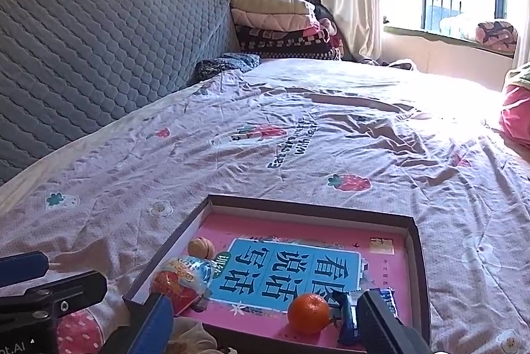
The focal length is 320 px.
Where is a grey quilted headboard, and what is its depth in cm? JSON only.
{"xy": [19, 63], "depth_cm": 56.5}
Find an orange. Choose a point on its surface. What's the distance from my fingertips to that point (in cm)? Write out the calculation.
Where the fingertips would meet: pixel (269, 301), depth: about 12.9 cm
Orange: pixel (309, 315), depth: about 28.5 cm
Ahead = object depth - fingertip depth = 28.5 - 12.9 = 15.6 cm
Right of the fingertips: about 3.8 cm
Down from the fingertips: about 5.8 cm
Distance = sqrt(ahead^2 + right^2 + down^2) = sqrt(15.6^2 + 3.8^2 + 5.8^2) = 17.1 cm
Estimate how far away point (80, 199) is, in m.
0.518
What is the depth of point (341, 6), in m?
2.149
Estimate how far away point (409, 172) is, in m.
0.575
